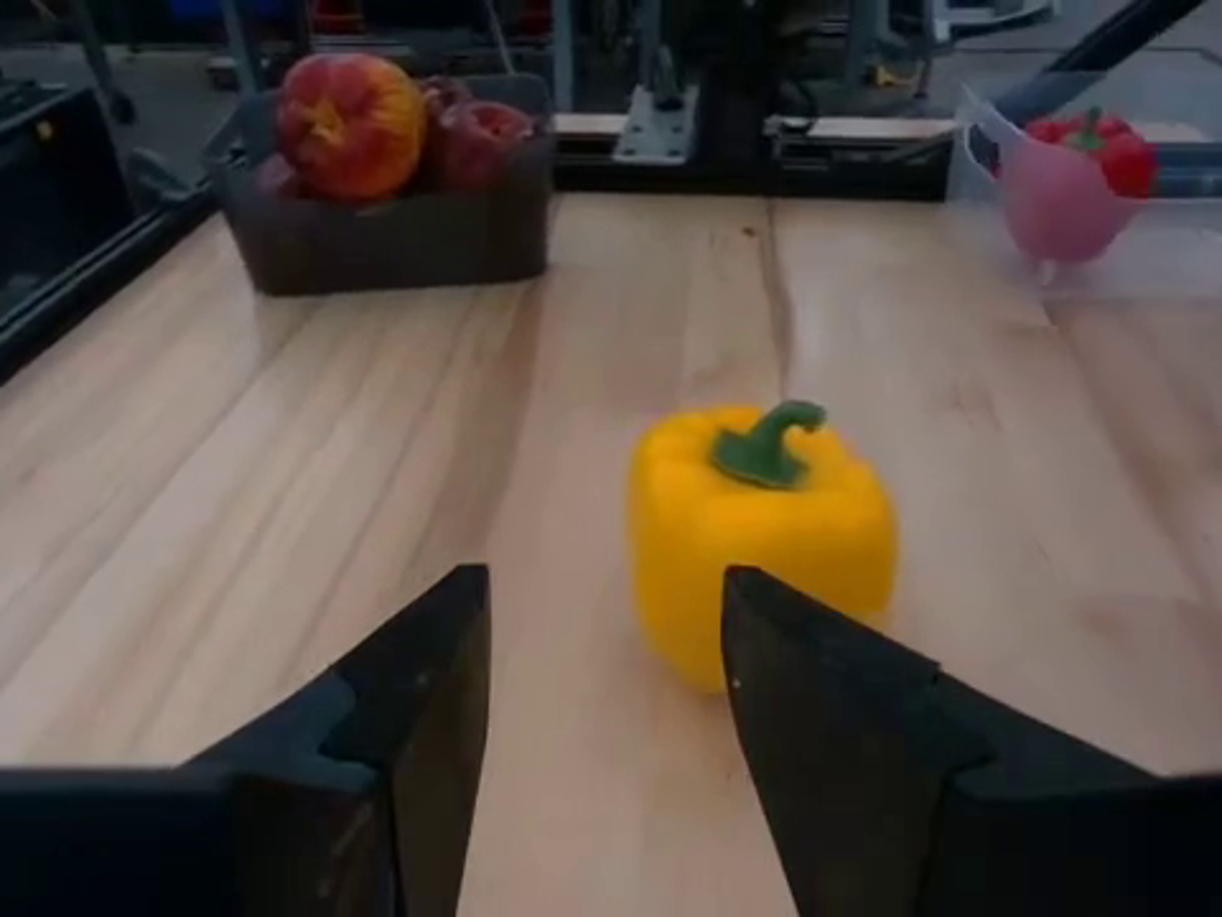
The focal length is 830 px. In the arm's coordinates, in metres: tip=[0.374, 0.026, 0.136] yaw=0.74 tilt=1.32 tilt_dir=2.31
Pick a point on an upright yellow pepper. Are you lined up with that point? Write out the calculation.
Upright yellow pepper: pixel (765, 541)
Where the gripper would land if lowered straight down: below the image
Gap right in the image ≈ 0.044 m
Gap up in the image ≈ 0.081 m
Image right, in the arm's axes = (cos(yaw), sin(yaw)) = (cos(0.74), sin(0.74)) = (0.738, 0.674)
Image up, in the arm's axes = (-sin(yaw), cos(yaw)) = (-0.674, 0.738)
Move = gap right × image right + gap up × image up = 0.044 × (0.738, 0.674) + 0.081 × (-0.674, 0.738) = (-0.022, 0.089) m
Target = tip + move = (0.374, 0.026) + (-0.022, 0.089) = (0.352, 0.115) m
Length of the move = √((-0.022)² + 0.089²) = 0.092 m
Lined up (within 0.02 m)? 0.092 ≥ 0.02, so no
